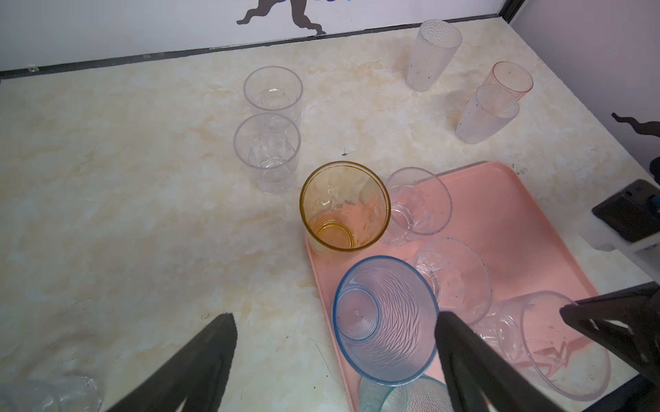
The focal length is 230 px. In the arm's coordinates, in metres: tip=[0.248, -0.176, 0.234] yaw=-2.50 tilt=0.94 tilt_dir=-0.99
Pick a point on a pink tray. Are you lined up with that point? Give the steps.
Pink tray: pixel (500, 222)
Where the gripper would land if lowered vertically: (317, 324)
Error right in the image: about 0.292 m
Error up in the image: about 0.134 m
Image right, in the arm's axes = (cos(yaw), sin(yaw)) = (cos(-2.50), sin(-2.50)) = (-0.801, -0.598)
Image up, in the arm's axes = (-sin(yaw), cos(yaw)) = (0.598, -0.801)
Move = error right * image right + error up * image up = 0.292 * (-0.801, -0.598) + 0.134 * (0.598, -0.801) = (-0.154, -0.282) m
New position = tip + move = (0.248, -0.176) + (-0.154, -0.282) = (0.094, -0.458) m
Distance to move = sqrt((-0.154)^2 + (-0.282)^2) = 0.321 m
Lined up (within 0.02 m)? 0.321 >= 0.02, so no
